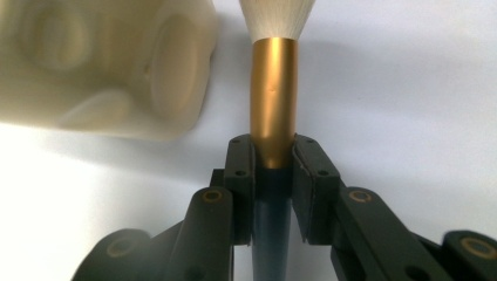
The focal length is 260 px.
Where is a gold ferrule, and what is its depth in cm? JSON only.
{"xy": [270, 124], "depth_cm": 8.2}
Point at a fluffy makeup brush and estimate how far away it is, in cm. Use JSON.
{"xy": [274, 16], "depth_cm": 8.5}
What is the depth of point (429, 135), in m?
0.13
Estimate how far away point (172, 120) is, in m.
0.11
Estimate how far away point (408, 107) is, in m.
0.13
